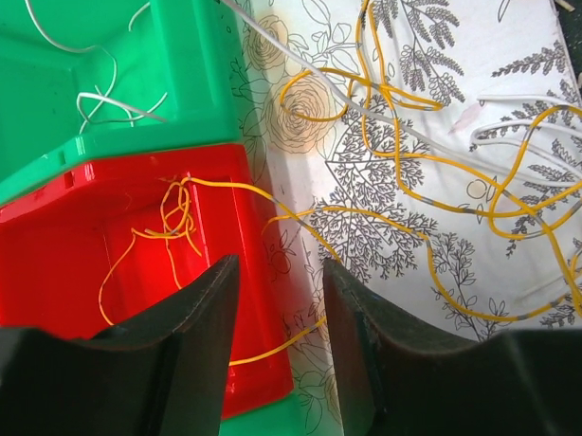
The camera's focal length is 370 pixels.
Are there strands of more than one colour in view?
Yes, there are both yellow-orange and white strands.
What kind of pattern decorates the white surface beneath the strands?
It has a dark pattern of leafy sprigs and round, flower-like motifs.
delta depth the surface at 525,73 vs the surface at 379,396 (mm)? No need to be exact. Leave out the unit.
71
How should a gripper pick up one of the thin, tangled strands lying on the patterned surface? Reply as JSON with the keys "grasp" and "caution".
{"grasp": "pinch a single strand gently between the fingertips at a spot where it lies clear of the others", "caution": "lift slowly so that tangled strands are not pulled tight or dragged along"}
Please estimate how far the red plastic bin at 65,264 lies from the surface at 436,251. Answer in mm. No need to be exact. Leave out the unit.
238
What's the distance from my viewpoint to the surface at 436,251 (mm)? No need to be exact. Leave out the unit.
157
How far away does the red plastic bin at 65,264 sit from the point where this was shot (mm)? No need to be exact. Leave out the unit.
253
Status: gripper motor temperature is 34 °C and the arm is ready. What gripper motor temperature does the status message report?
The status message reports a gripper motor temperature of 34 °C.
